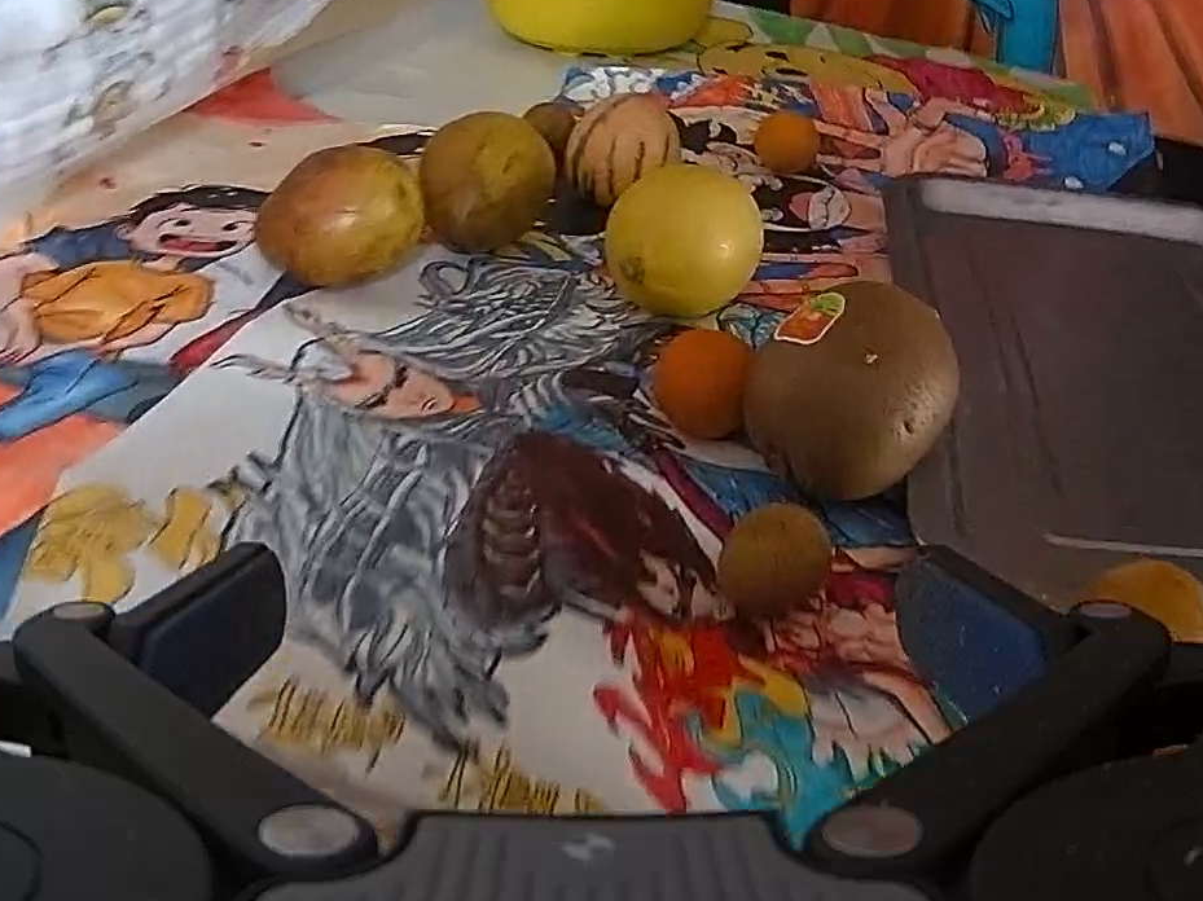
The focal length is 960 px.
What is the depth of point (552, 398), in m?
0.288
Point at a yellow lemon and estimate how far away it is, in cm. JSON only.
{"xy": [684, 242], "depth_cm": 32.8}
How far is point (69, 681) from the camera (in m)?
0.077
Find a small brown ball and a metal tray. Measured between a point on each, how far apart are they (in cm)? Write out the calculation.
Small brown ball: at (775, 556), depth ≈ 21.8 cm
Metal tray: at (1154, 381), depth ≈ 32.4 cm
Gap in the image plane ≈ 17.6 cm
Depth gap = 32.4 - 21.8 = 10.6 cm
Distance = sqrt(gap in the image plane^2 + depth gap^2) = sqrt(17.6^2 + 10.6^2) = 20.5 cm
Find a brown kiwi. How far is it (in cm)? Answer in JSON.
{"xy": [850, 391], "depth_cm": 24.3}
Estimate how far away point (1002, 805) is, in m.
0.062
